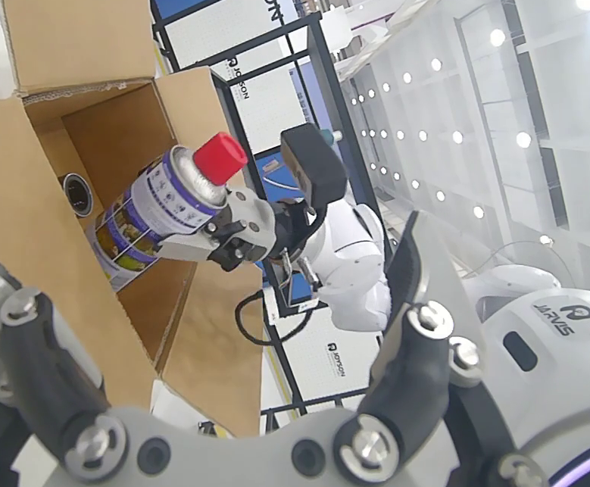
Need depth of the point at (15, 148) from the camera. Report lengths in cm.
approx. 18.6 centimeters
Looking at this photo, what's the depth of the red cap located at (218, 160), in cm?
approx. 25.7 centimeters
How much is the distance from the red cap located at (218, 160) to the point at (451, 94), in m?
approx. 5.878 meters
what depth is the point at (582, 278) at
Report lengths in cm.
approx. 471.7 centimeters
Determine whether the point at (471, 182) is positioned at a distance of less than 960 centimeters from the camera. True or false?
true
